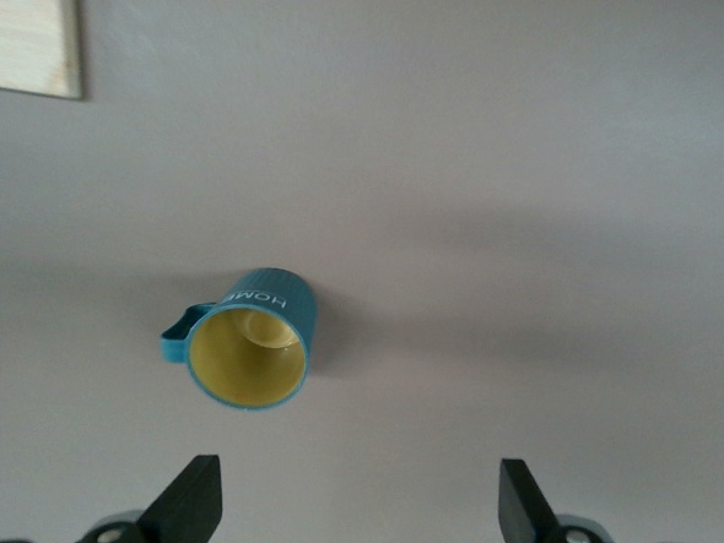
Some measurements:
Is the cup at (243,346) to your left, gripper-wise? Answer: Yes.
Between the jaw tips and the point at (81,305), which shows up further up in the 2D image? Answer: The point at (81,305).
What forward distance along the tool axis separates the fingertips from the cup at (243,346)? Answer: 24.4 cm.
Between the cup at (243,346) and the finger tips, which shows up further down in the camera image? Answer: The finger tips.
